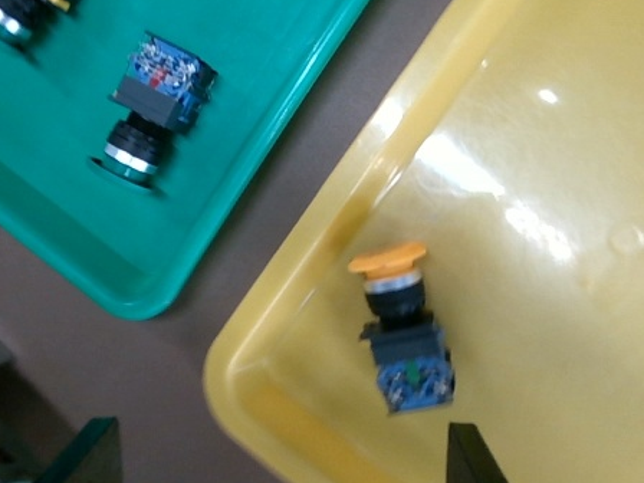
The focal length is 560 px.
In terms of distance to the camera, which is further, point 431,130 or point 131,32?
point 131,32

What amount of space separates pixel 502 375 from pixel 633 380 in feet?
0.203

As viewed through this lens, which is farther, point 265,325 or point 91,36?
point 91,36

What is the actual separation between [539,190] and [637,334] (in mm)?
84

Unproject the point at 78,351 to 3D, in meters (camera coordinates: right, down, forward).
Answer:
(-0.146, 0.066, 0.333)

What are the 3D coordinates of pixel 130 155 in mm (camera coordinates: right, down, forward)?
(-99, -44, 286)

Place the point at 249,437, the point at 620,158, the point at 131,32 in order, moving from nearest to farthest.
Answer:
the point at 620,158, the point at 249,437, the point at 131,32

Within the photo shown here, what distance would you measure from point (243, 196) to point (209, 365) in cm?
9.2

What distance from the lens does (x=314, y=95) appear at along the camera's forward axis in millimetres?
293

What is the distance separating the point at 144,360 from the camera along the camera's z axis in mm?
325

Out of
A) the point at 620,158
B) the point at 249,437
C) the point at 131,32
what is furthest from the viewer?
the point at 131,32

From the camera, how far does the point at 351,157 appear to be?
0.263 metres

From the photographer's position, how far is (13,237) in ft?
1.103

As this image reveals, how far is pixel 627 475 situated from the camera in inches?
10.82

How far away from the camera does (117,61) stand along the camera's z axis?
12.37 inches

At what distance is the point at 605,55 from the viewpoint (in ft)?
0.861

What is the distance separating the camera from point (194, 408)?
32.1 cm

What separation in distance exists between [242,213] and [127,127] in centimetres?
7.4

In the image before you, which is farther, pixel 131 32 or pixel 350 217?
pixel 131 32

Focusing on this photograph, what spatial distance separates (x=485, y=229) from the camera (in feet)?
0.919

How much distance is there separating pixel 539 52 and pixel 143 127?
7.99 inches

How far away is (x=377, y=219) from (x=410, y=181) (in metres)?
0.026

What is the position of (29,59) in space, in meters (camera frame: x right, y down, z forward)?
(-0.172, -0.107, 0.325)
